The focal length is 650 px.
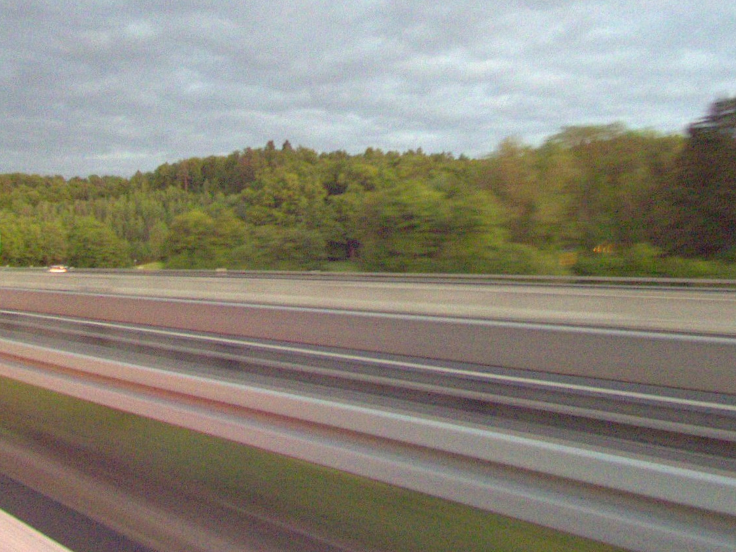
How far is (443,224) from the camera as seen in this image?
205 feet

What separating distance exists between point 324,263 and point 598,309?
59.9 metres

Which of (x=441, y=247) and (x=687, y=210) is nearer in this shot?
(x=441, y=247)

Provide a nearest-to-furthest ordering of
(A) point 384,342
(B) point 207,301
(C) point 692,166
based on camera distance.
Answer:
(A) point 384,342 → (B) point 207,301 → (C) point 692,166

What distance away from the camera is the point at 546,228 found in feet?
233

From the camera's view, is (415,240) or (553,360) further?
(415,240)

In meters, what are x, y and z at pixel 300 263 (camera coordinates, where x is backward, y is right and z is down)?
(-74.04, -7.77, -1.34)

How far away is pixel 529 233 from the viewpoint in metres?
75.4

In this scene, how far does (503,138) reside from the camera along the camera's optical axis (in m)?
74.6

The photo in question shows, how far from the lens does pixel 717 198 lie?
70.1 metres

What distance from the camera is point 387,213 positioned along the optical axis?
62.9m

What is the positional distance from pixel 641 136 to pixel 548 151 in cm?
1470

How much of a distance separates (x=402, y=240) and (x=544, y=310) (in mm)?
44647

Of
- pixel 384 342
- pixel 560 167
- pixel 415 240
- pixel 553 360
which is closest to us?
pixel 553 360

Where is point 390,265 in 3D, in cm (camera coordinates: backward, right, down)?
(-6400, 214, -102)

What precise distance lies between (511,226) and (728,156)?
2214 centimetres

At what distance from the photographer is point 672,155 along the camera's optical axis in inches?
3097

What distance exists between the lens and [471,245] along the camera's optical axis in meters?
59.3

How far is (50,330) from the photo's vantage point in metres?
10.2

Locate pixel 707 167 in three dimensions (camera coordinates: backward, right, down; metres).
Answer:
(-72.58, 35.98, -11.37)

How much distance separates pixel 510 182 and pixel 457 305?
175 ft

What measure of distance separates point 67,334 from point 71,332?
0.18 ft
